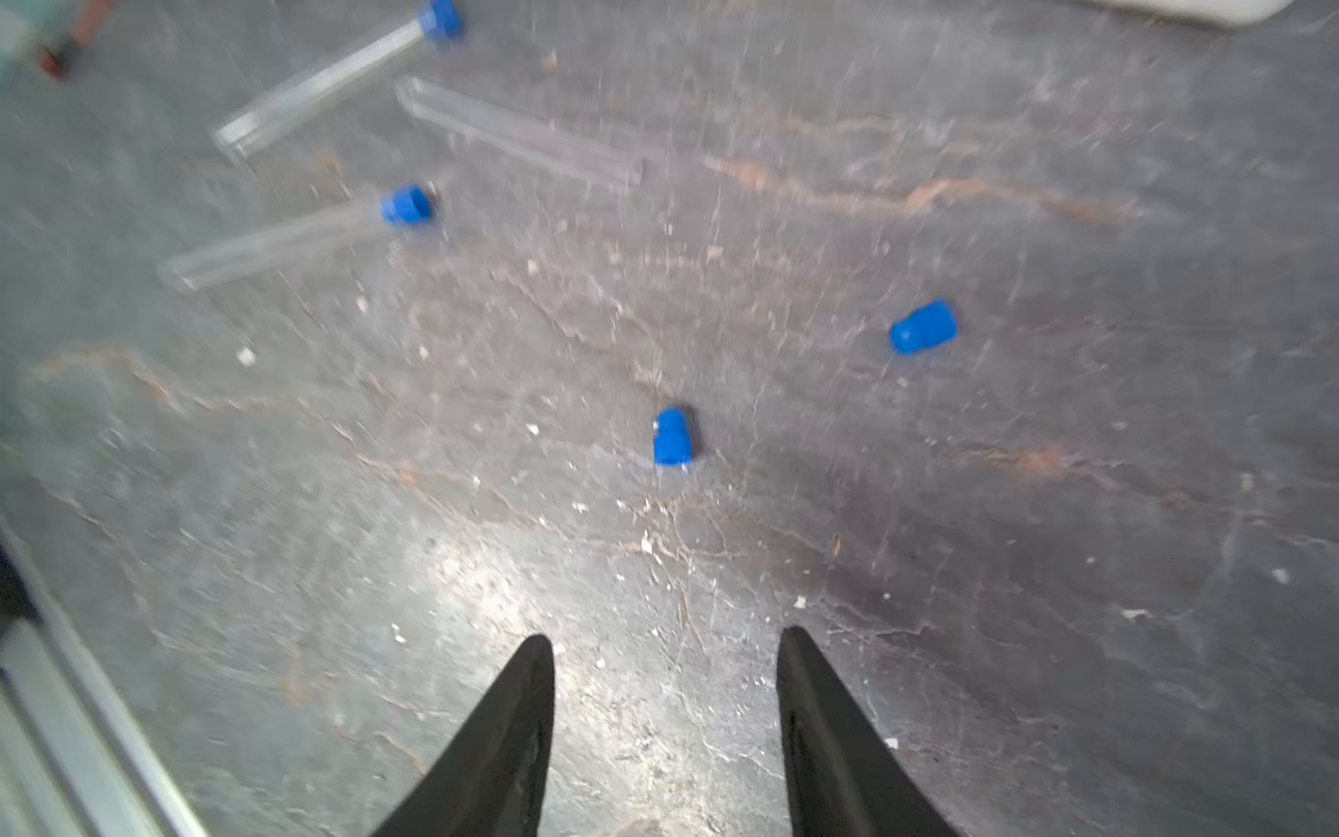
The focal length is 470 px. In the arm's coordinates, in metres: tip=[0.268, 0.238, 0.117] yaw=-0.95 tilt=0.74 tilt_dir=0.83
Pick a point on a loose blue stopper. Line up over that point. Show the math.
Loose blue stopper: at (673, 436)
Spot straight below the gripper: (705, 605)
Gap right in the image ≈ -0.012 m
Gap up in the image ≈ 0.063 m
Image right, in the arm's axes = (cos(yaw), sin(yaw)) = (cos(-0.95), sin(-0.95)) = (0.582, -0.813)
Image up, in the arm's axes = (-sin(yaw), cos(yaw)) = (0.813, 0.582)
Move = gap right × image right + gap up × image up = -0.012 × (0.582, -0.813) + 0.063 × (0.813, 0.582) = (0.044, 0.046) m
New position = tip + move = (0.268, 0.238) + (0.044, 0.046) = (0.312, 0.284) m
Length of the move = √(0.044² + 0.046²) = 0.064 m
Lined up before the move (within 0.02 m)? 0.064 ≥ 0.02, so no
